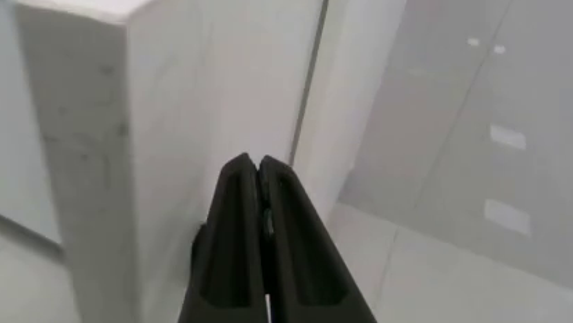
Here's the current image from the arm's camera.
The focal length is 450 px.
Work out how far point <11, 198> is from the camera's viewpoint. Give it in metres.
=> 0.835
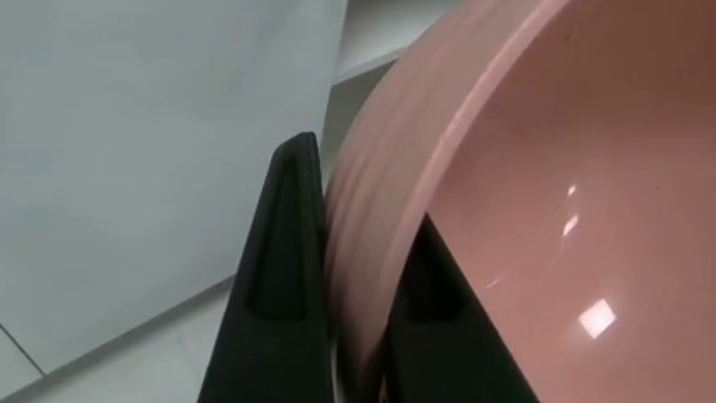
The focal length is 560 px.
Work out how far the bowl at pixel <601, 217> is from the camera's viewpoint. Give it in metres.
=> 0.165
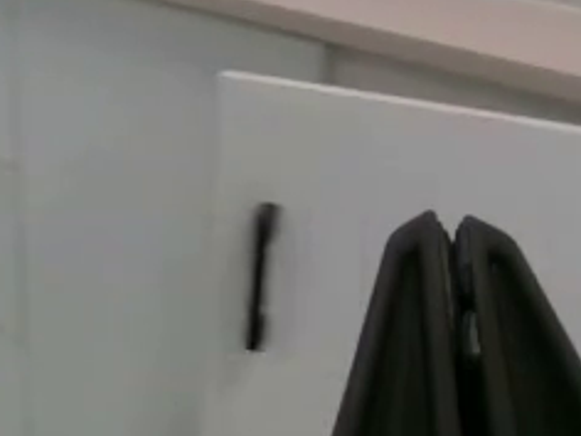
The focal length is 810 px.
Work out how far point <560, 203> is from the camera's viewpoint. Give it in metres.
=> 0.543
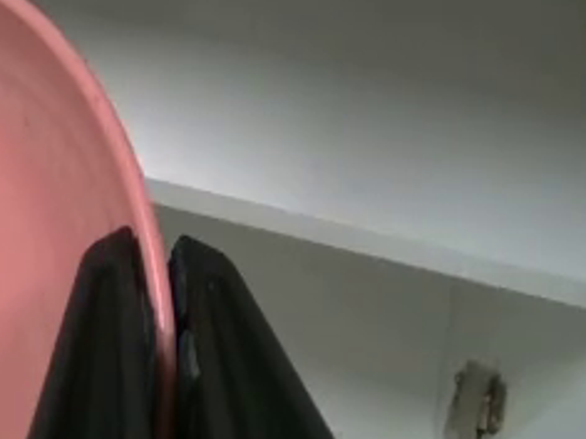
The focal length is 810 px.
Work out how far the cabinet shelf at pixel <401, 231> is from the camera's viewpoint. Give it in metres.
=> 0.338
